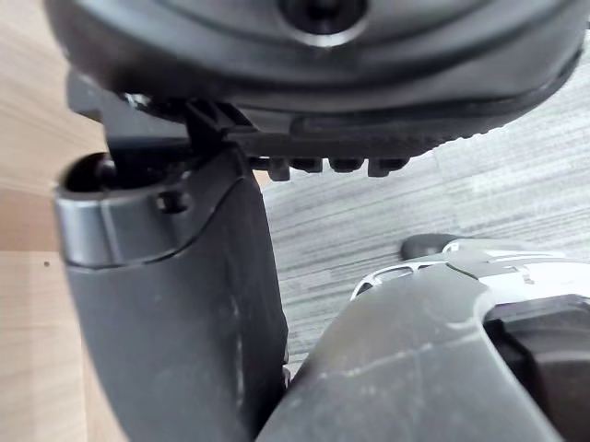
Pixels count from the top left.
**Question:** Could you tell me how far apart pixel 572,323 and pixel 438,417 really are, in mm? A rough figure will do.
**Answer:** 46 mm

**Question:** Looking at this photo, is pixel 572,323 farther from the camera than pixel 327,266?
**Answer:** No

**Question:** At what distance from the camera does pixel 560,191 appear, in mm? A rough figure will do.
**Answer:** 521 mm

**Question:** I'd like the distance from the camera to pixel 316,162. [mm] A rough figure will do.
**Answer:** 100 mm

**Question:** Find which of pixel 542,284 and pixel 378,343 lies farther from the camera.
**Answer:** Pixel 542,284

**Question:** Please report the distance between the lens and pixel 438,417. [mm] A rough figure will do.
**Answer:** 50 mm

